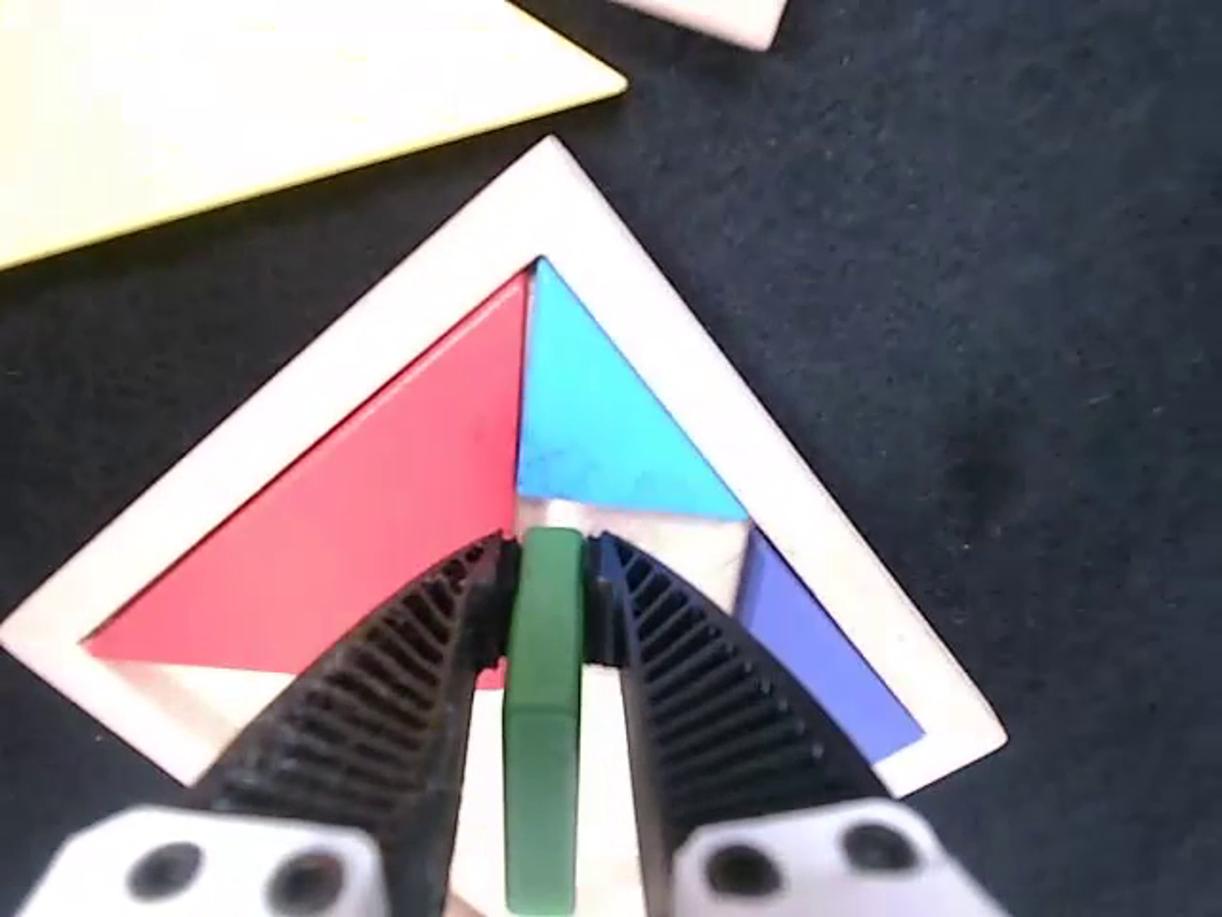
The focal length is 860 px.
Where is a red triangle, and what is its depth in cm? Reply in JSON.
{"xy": [365, 505], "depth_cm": 13.5}
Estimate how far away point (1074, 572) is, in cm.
14.8
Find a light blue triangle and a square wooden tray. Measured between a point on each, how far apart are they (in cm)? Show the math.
Light blue triangle: at (602, 446), depth ≈ 13.2 cm
Square wooden tray: at (346, 342), depth ≈ 12.5 cm
Gap across the image ≈ 4.0 cm
Depth gap = 13.2 − 12.5 = 0.7 cm
Straight-line distance = √(gap across the image² + depth gap²) = √(4.0² + 0.7²) = 4.1 cm
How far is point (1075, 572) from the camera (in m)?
0.148
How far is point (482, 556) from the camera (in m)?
0.126
